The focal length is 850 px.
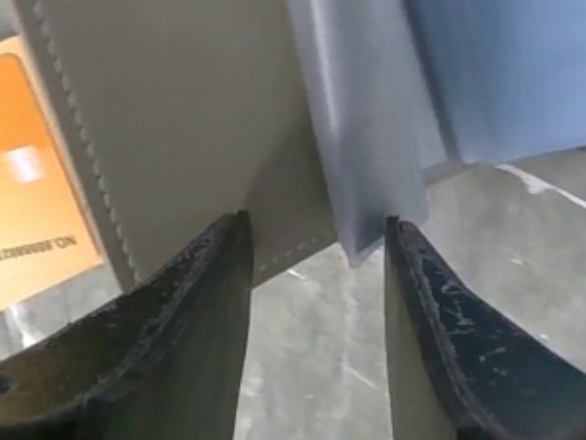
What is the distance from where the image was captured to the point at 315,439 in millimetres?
226

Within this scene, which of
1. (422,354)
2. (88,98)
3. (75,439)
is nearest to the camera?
(75,439)

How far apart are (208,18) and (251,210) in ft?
0.109

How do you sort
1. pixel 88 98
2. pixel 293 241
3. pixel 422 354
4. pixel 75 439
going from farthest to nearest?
1. pixel 293 241
2. pixel 88 98
3. pixel 422 354
4. pixel 75 439

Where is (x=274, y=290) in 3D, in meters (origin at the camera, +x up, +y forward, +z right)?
(-0.017, 0.211, -0.004)

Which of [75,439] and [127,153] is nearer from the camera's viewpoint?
[75,439]

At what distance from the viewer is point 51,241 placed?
0.713ft

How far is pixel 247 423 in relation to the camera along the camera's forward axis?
0.231 metres

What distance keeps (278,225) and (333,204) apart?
11mm

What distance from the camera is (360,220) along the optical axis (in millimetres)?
149

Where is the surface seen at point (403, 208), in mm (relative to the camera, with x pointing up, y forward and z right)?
(2, 150, 20)

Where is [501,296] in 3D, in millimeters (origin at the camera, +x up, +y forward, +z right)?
(-17, 192, 48)

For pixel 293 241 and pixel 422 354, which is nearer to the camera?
pixel 422 354

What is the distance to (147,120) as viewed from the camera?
13.1cm

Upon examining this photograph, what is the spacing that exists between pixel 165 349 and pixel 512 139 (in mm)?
101

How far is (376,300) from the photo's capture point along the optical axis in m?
0.203

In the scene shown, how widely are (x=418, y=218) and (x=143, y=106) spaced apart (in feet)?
0.178

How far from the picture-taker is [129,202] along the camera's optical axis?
0.434 feet

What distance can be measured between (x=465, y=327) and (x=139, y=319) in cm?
3.6

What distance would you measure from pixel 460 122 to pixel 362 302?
0.181 ft

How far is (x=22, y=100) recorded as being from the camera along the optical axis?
0.203m

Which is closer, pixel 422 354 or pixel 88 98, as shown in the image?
pixel 422 354

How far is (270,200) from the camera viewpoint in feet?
0.483
